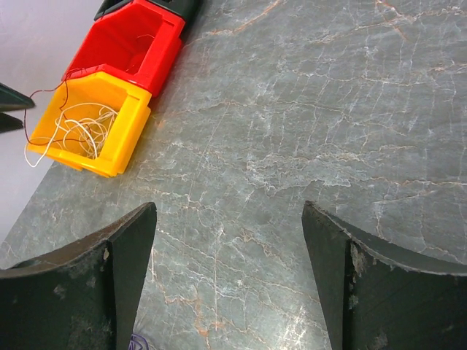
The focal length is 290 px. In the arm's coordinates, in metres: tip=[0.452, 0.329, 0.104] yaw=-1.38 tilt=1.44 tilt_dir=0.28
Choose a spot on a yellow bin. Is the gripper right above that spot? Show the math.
Yellow bin: pixel (103, 89)
Spot straight below the gripper: (291, 249)
Offset right in the picture ≈ -0.218 m
Offset up in the picture ≈ 0.239 m
Picture right, in the arm's axes = (cos(yaw), sin(yaw)) = (cos(-1.38), sin(-1.38)) = (0.190, -0.982)
Picture up, in the arm's axes = (-sin(yaw), cos(yaw)) = (0.982, 0.190)
Move = offset right × picture right + offset up × picture up = -0.218 × (0.190, -0.982) + 0.239 × (0.982, 0.190) = (0.193, 0.259) m
New position = tip + move = (0.452, 0.329) + (0.193, 0.259) = (0.645, 0.588) m
Length of the move = √(0.193² + 0.259²) = 0.323 m
Lined up (within 0.02 m)? 0.323 ≥ 0.02, so no
